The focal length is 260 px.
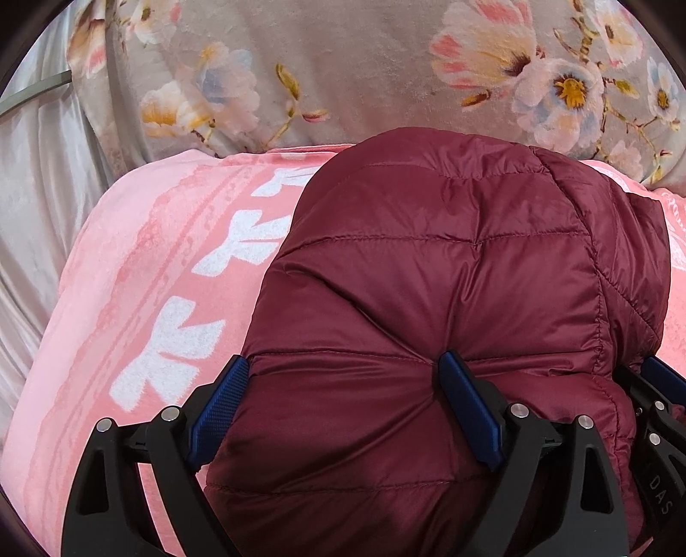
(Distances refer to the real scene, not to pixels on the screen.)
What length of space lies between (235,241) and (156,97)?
0.389 m

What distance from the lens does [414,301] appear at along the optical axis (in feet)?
0.358

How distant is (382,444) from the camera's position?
0.082 metres

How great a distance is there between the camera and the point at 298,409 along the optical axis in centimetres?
8.9

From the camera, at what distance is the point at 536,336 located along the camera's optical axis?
88 mm

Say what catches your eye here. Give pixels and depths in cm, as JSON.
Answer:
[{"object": "grey floral-print fabric", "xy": [365, 64], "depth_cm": 27.9}, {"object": "maroon quilted puffer jacket", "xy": [450, 279], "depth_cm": 11.0}]

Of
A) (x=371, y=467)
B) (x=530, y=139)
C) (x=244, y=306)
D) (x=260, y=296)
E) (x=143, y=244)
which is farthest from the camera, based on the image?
(x=530, y=139)

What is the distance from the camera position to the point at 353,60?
0.274m

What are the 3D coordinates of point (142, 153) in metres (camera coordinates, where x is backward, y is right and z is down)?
(-0.406, -0.456, -0.301)

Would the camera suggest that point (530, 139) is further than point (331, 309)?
Yes

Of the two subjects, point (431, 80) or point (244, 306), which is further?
point (431, 80)

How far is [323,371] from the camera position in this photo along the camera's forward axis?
100 mm

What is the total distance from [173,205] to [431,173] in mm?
338

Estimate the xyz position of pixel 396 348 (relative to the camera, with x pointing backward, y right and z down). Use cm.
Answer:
(-10.8, 2.2, 2.6)

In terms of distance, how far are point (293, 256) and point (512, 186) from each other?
0.126 metres

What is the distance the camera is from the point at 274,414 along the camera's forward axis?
88mm

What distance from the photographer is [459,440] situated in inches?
3.04
